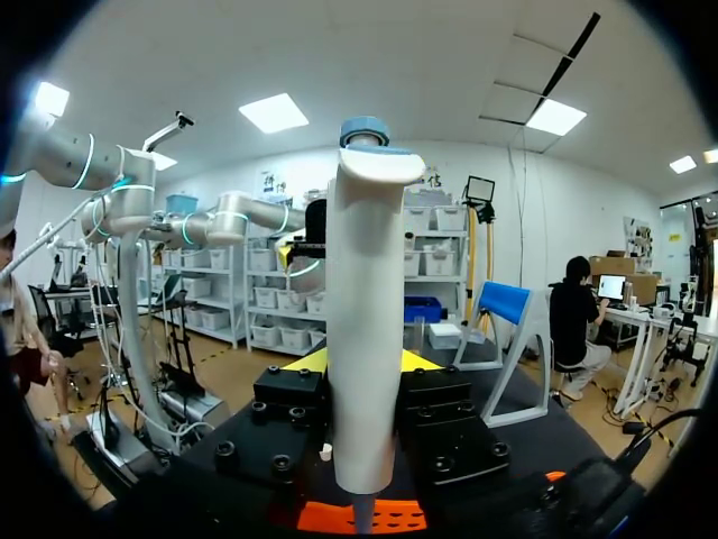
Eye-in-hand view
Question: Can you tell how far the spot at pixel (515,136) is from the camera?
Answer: about 2.17 m

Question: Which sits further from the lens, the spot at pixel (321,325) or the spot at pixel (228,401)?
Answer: the spot at pixel (321,325)

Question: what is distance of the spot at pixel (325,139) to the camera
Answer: about 2.73 m

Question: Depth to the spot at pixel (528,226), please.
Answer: about 2.42 m

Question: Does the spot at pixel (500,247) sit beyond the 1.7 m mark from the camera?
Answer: yes

